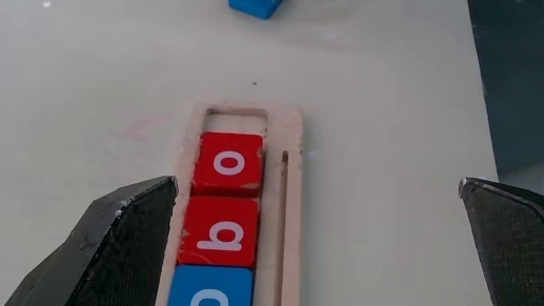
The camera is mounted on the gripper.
The width across the red tile at 229,166 works out to 30 millimetres.
